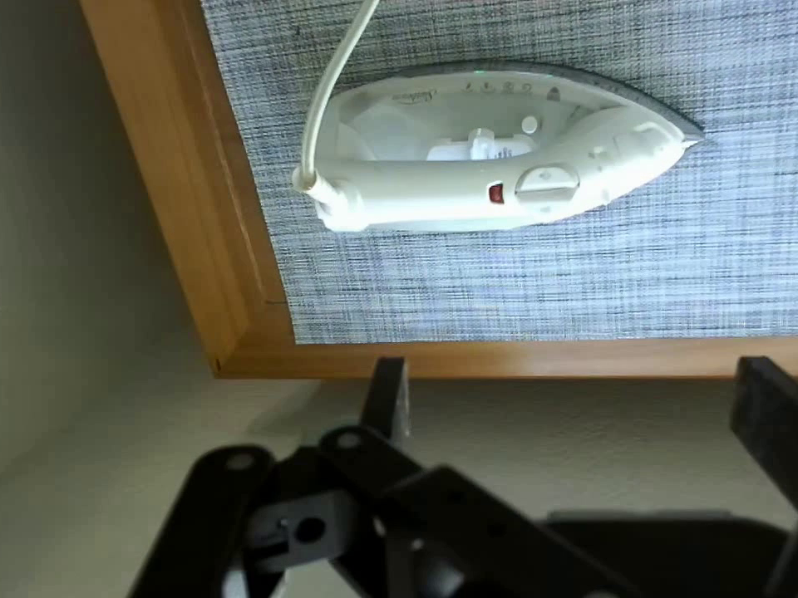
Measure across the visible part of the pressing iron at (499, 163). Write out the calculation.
Physical size ≈ 16.8 cm
Endpoints: (312, 100), (608, 201)
Apparent size = √((608 − 312)² + (201 − 100)²) = 313 px
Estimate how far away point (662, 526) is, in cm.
9.4
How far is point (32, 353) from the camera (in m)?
0.623
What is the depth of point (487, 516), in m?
0.088
